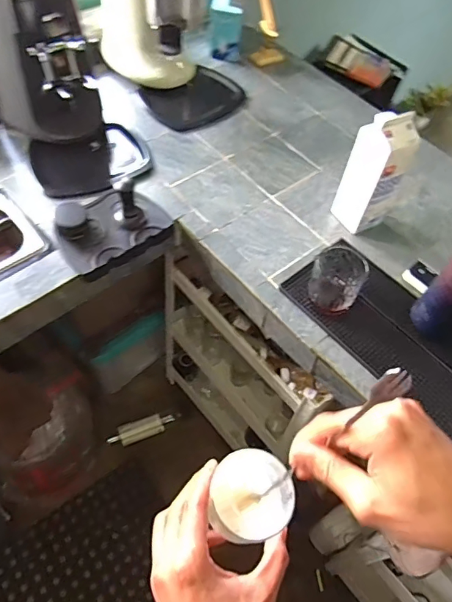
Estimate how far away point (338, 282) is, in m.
0.76
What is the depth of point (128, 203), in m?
0.85
